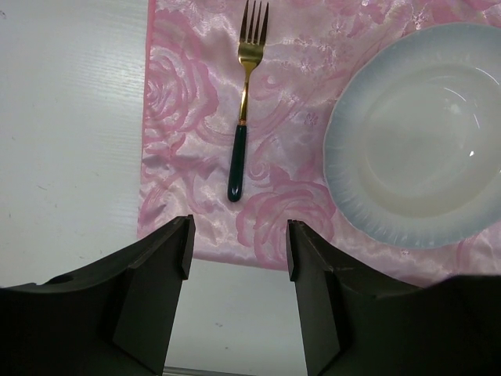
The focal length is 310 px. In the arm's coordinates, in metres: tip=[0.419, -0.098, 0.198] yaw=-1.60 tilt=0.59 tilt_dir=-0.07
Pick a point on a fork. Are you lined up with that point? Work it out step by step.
Fork: at (251, 46)
Going straight down, the gripper lands at: (241, 158)
Gap right in the image ≈ 0.009 m
Gap up in the image ≈ 0.105 m
Image right, in the arm's axes = (cos(yaw), sin(yaw)) = (cos(-1.60), sin(-1.60)) = (-0.029, -1.000)
Image up, in the arm's axes = (-sin(yaw), cos(yaw)) = (1.000, -0.029)
Move = gap right × image right + gap up × image up = 0.009 × (-0.029, -1.000) + 0.105 × (1.000, -0.029) = (0.105, -0.012) m
New position = tip + move = (0.419, -0.098) + (0.105, -0.012) = (0.524, -0.110) m
Distance to move = √(0.105² + (-0.012)²) = 0.106 m
Lined up (within 0.02 m)? 0.106 ≥ 0.02, so no
